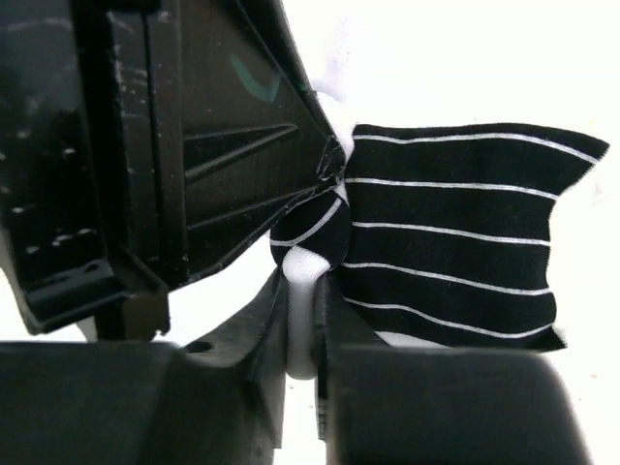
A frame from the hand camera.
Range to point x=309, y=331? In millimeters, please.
125
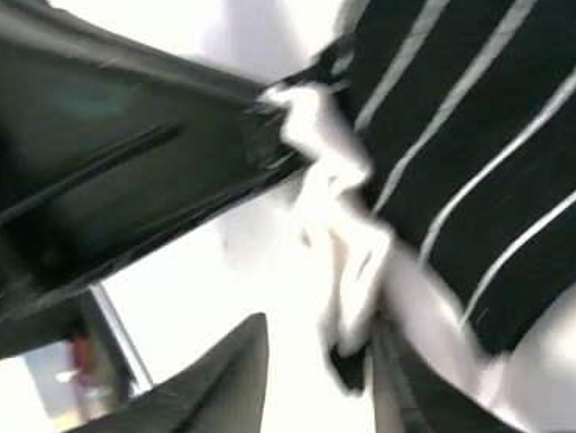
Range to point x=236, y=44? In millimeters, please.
196
